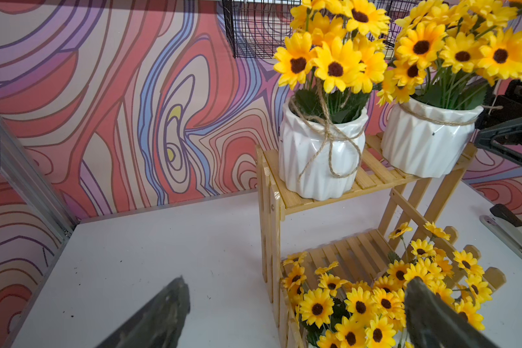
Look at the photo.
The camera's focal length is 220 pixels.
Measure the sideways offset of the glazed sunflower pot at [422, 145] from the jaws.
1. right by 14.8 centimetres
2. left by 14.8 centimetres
1.
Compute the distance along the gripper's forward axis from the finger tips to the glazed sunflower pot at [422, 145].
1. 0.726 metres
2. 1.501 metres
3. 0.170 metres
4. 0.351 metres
3.
